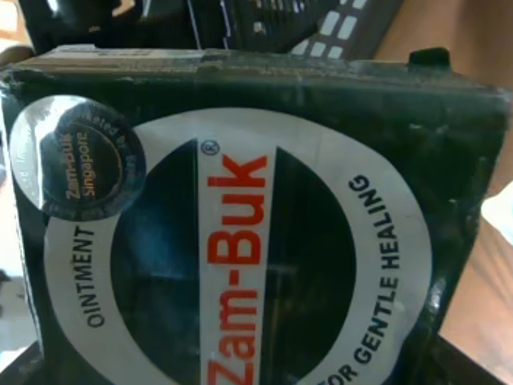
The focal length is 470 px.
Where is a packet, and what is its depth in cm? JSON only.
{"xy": [251, 187], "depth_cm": 6.2}
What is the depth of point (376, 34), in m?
0.537
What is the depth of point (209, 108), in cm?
5.8
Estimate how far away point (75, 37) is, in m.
0.341
